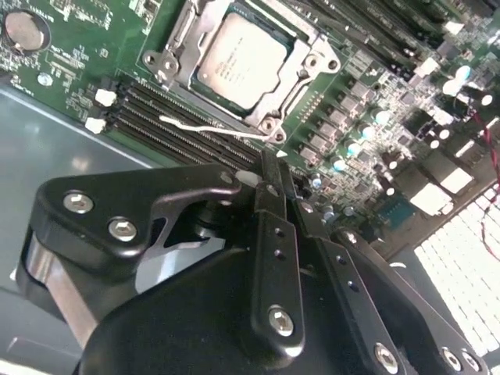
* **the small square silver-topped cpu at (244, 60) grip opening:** 0.044 m
